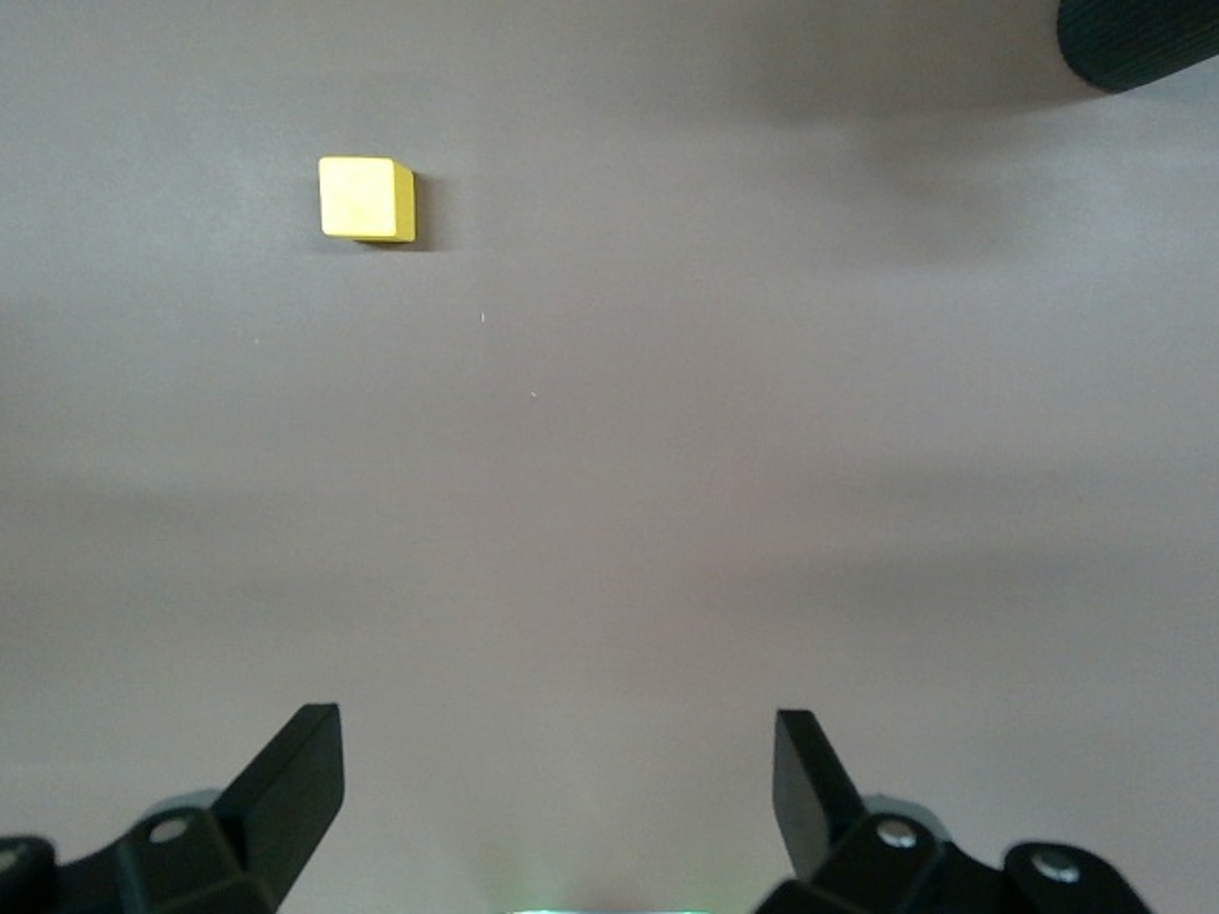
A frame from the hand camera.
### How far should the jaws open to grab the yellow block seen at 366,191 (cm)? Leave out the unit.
6.1

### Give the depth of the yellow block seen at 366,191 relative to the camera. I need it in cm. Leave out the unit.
47.9

